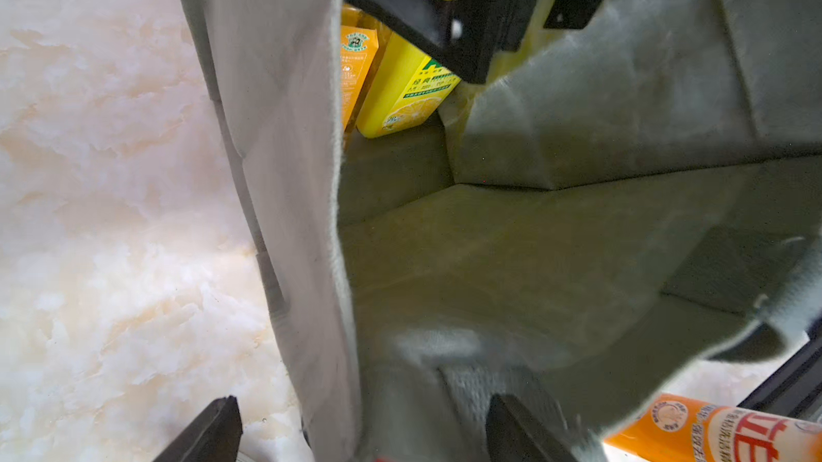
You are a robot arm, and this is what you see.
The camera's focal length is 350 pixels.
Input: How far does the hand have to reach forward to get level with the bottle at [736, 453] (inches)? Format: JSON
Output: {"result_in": 2.9}
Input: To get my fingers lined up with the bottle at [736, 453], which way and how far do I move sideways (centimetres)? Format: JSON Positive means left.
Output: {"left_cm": -24.5}
